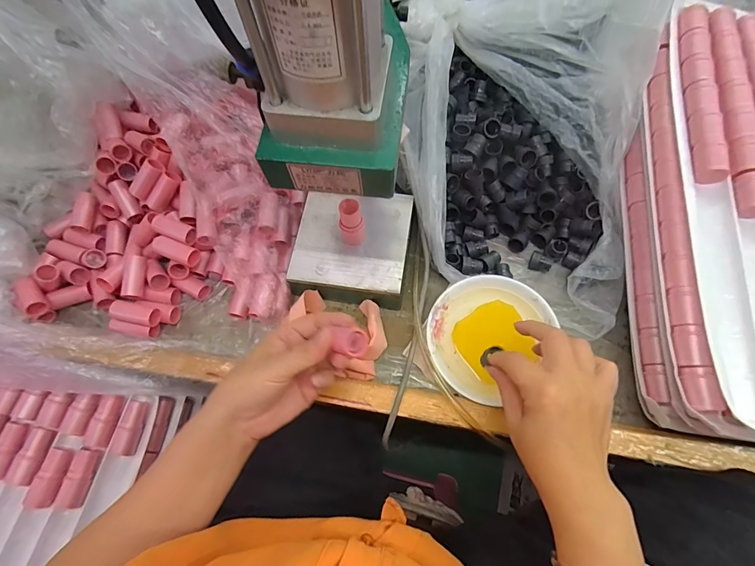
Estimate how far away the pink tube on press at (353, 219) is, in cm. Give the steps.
Opposite edges: (348, 197), (353, 246)
Physical size ~ 4.9 cm
Apparent size = sqrt((353 - 348)**2 + (246 - 197)**2) = 49 px
Focal length ~ 400 px
Distance from the camera = focal length * physical size / apparent size = 400 * 4.9 / 49 = 40.0 cm
